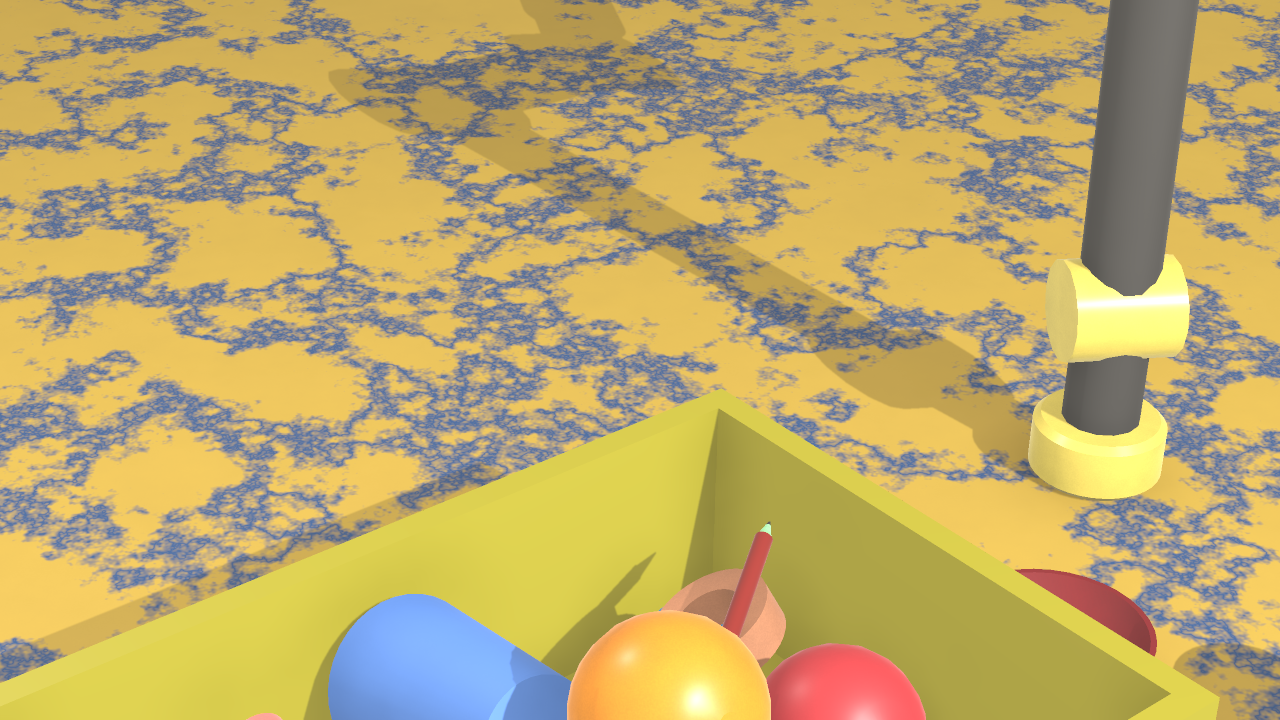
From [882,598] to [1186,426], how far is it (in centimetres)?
35.3

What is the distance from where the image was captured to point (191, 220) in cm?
147.3

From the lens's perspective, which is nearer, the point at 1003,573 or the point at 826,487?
the point at 1003,573

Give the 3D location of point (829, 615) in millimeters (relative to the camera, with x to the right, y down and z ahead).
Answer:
(89, 120, 1017)

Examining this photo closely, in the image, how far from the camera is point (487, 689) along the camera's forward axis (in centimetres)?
86.5

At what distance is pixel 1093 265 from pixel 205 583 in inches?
19.30

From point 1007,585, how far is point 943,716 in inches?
3.49

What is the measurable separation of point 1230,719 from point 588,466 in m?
0.328

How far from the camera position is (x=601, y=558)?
1027mm

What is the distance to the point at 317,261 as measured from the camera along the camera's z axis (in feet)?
4.670

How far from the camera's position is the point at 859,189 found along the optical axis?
5.020ft

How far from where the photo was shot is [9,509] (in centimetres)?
116.8

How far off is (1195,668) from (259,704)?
1.493 feet

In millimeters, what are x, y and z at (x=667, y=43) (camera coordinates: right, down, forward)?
(22, -257, 1765)

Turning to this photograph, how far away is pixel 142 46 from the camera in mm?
1744

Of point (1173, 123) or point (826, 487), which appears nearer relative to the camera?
point (826, 487)

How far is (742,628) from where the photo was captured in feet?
3.078

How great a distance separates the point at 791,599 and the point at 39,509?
0.418 m

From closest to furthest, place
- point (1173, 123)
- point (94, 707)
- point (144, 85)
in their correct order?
1. point (94, 707)
2. point (1173, 123)
3. point (144, 85)

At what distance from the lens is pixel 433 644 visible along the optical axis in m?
0.902

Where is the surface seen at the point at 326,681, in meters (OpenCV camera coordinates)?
(-0.136, 0.140, 0.943)

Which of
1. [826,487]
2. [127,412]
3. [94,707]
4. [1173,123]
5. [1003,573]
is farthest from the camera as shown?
[127,412]

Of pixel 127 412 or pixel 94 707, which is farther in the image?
pixel 127 412
